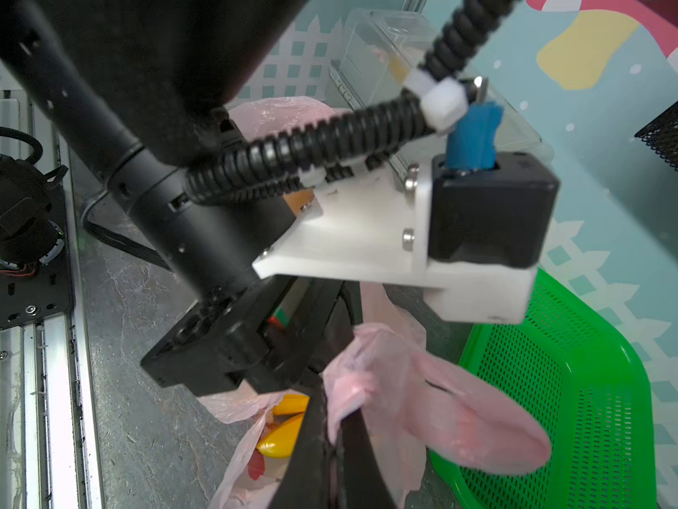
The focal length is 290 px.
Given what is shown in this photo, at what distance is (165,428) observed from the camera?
332 millimetres

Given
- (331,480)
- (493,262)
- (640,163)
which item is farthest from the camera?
(640,163)

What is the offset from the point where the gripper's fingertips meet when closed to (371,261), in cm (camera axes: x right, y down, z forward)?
(1.4, -4.6, -0.2)

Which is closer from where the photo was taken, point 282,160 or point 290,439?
point 282,160

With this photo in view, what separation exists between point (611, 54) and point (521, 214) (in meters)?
0.581

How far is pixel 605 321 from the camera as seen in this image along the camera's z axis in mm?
510

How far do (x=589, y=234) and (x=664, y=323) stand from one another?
0.523ft

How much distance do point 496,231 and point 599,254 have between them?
601 millimetres

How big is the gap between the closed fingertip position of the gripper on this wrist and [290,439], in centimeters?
25.2

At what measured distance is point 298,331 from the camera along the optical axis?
0.106 m

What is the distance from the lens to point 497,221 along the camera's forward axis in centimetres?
8.4

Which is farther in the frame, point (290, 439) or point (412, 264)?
point (290, 439)

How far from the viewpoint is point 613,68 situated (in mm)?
445

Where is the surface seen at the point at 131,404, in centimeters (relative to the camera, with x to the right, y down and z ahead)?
(-24.6, 16.5, 33.1)

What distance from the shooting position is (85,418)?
1.026ft

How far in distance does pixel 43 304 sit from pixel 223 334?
413 mm

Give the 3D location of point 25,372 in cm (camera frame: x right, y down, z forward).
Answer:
(-35.9, 12.6, 31.3)

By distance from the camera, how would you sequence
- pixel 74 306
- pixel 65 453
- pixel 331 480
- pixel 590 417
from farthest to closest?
pixel 590 417 > pixel 74 306 > pixel 65 453 > pixel 331 480

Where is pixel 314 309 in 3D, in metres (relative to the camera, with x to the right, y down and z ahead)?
(-0.010, 0.021, 0.116)

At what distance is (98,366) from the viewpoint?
1.105ft

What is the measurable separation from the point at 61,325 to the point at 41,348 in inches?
1.15

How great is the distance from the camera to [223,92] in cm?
8.7

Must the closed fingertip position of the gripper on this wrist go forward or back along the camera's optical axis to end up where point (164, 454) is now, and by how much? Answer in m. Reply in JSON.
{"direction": "forward", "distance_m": 0.225}

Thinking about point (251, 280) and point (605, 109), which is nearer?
point (251, 280)

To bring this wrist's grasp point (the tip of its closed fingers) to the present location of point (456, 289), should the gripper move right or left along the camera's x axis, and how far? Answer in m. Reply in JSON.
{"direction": "right", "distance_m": 0.042}

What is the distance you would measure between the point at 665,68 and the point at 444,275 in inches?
22.67

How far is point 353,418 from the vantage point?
0.253ft
